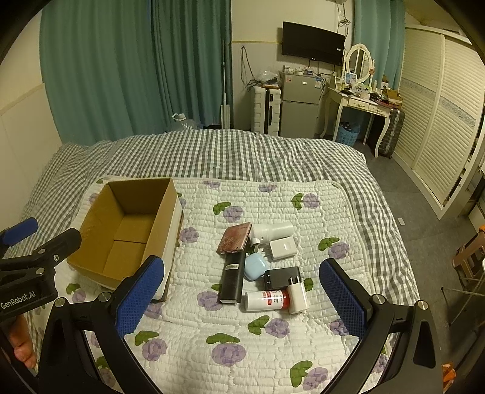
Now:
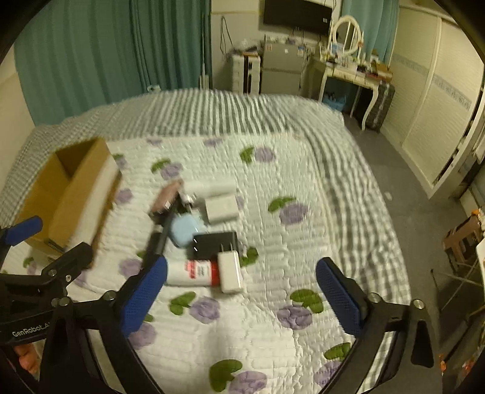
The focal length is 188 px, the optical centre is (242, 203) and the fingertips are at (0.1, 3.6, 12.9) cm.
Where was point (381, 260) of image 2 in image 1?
[400, 282]
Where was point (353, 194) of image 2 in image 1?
[380, 233]
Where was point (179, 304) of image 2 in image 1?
[256, 326]
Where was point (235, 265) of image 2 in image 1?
[302, 292]
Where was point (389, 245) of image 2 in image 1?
[406, 270]
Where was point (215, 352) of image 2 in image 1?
[293, 357]
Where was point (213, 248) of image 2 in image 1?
[284, 280]
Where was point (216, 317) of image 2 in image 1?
[287, 332]
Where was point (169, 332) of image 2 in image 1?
[255, 347]
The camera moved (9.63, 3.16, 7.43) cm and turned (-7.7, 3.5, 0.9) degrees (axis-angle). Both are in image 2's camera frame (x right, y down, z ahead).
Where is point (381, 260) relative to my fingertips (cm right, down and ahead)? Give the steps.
Same point in image 1: (400, 282)
Lens distortion: too large to triangulate
Estimated depth ≈ 21.3 cm
Right of the camera ≈ 20.8 cm
Down from the camera ≈ 8.5 cm
From the fingertips = (right, down, depth) - fingertips = (20.8, 8.5, 21.3) - (0.1, 3.6, 12.9) = (20.7, 4.9, 8.4) cm
Between the fingers? no
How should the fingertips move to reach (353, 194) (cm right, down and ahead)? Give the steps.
Same point in image 1: (380, 233)
Lens distortion: too large to triangulate
Estimated depth ≈ 28.6 cm
Right of the camera ≈ 19.5 cm
Down from the camera ≈ -1.7 cm
From the fingertips = (right, down, depth) - fingertips = (19.5, -1.7, 28.6) - (0.1, 3.6, 12.9) = (19.4, -5.3, 15.7) cm
Between the fingers? no
